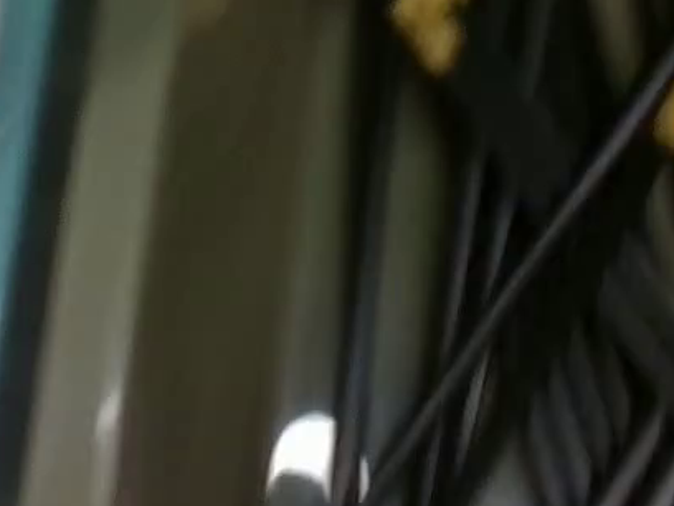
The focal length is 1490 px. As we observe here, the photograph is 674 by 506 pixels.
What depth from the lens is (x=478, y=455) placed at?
32.2 centimetres

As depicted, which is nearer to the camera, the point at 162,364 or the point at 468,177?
the point at 162,364

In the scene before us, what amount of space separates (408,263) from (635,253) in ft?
0.16

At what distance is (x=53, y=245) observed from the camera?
10.35 inches

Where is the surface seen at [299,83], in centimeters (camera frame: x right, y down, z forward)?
(-0.8, -3.9, 34.1)

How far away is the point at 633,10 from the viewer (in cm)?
35.6

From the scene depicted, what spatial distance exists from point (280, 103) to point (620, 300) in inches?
3.32

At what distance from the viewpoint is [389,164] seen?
340mm

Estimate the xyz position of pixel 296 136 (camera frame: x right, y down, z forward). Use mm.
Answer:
(-9, -26, 340)

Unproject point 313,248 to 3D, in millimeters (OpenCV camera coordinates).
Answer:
(-5, -1, 339)

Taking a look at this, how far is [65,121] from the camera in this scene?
0.872 ft

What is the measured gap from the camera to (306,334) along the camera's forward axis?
1.100 ft

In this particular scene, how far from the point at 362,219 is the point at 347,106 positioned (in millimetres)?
28

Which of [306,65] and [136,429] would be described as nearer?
[136,429]

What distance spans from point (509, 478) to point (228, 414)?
0.06m

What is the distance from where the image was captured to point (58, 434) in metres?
0.25

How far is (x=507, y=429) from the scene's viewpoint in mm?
323

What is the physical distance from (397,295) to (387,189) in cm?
2.4

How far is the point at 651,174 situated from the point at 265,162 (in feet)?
0.28

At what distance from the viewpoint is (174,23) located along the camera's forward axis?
0.878 feet
